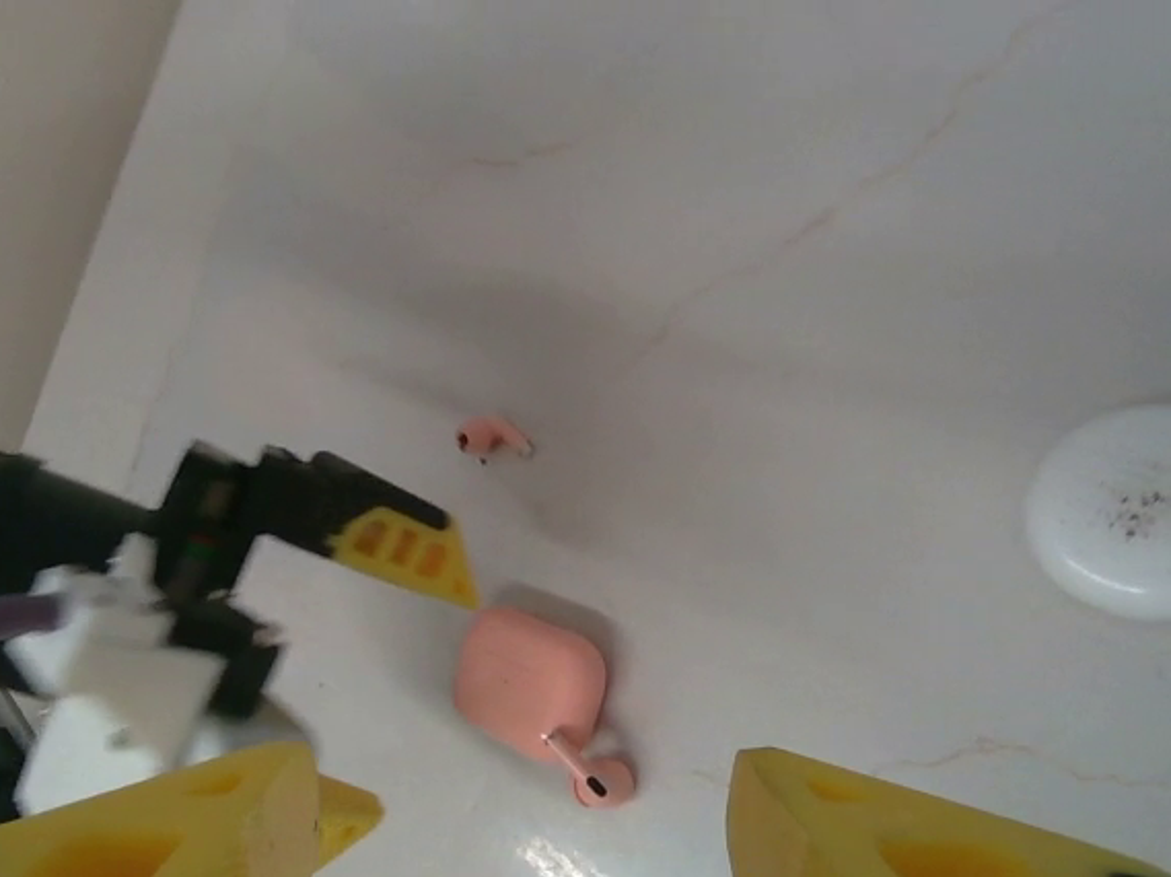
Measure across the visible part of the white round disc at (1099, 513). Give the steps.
True size ≈ 4.5 cm
Edge pixels: (1099, 418), (1099, 608)
Size in pixels = 608 - 418 = 190 px
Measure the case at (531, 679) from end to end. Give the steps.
True size ≈ 4.3 cm
Edge pixels: (506, 744), (552, 627)
Size in pixels = √((552 - 506)² + (744 - 627)²) = 126 px
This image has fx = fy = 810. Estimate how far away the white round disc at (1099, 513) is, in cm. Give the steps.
Depth = focal length · true size / size in pixels = 810 · 4.5 / 190 = 19.2 cm
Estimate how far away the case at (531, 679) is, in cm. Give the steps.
Depth = focal length · true size / size in pixels = 810 · 4.3 / 126 = 27.6 cm
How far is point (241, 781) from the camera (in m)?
0.079
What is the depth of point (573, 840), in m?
0.273
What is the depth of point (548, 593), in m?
0.300
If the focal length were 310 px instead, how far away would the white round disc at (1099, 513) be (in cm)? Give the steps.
Depth = focal length · true size / size in pixels = 310 · 4.5 / 190 = 7.3 cm
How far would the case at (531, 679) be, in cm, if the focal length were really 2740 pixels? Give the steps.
Depth = focal length · true size / size in pixels = 2740 · 4.3 / 126 = 93.5 cm
